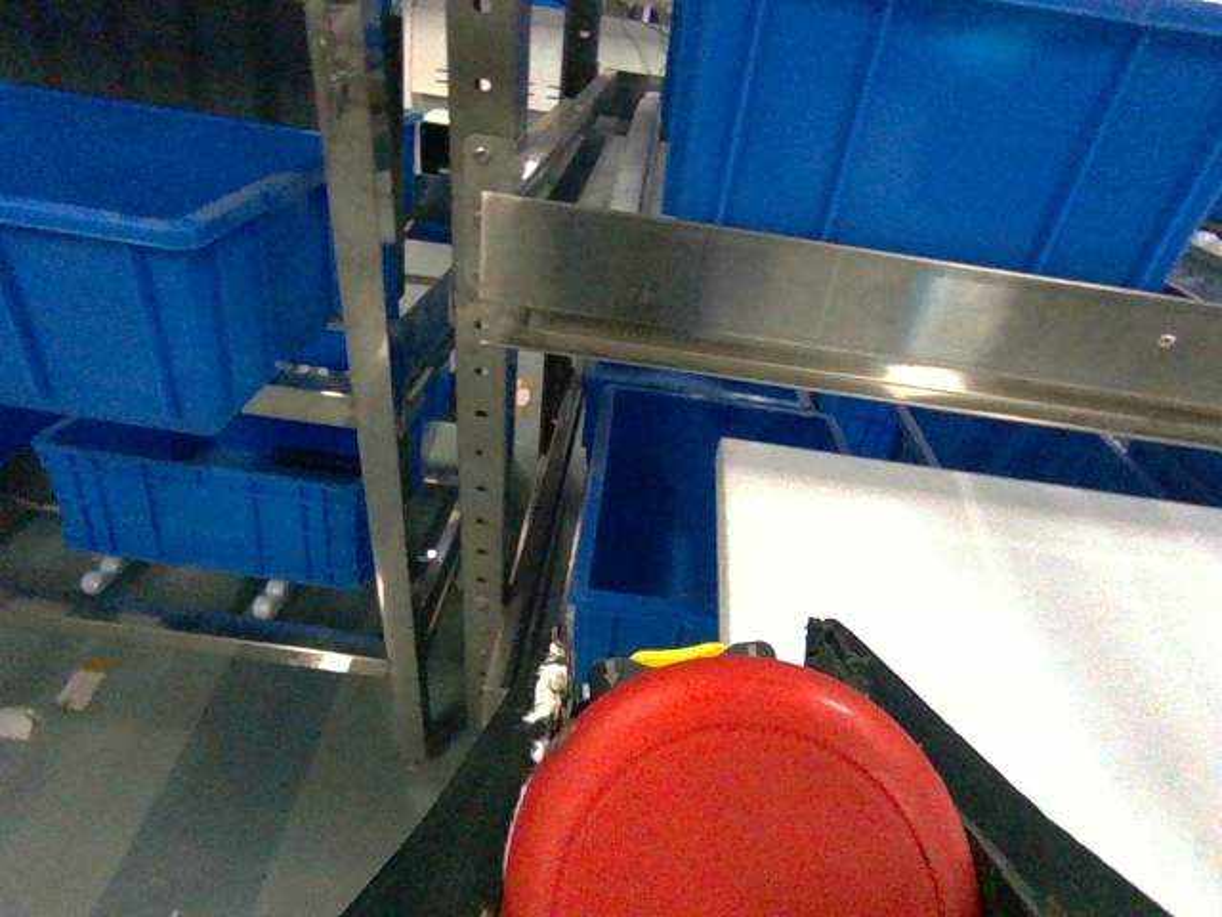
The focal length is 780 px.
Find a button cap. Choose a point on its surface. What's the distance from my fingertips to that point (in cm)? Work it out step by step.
Where the fingertips would meet: pixel (694, 652), depth ≈ 10.0 cm
Button cap: pixel (741, 793), depth ≈ 6.4 cm
Ahead = object depth - fingertip depth = 6.4 - 10.0 = -3.6 cm
Right of the fingertips ≈ 0.1 cm
Down from the fingertips ≈ 0.4 cm
Distance = sqrt(ahead^2 + right^2 + down^2) = sqrt((-3.6)^2 + 0.1^2 + 0.4^2) = 3.6 cm
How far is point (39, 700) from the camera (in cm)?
109.6
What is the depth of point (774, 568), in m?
0.507
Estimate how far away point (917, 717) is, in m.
0.071
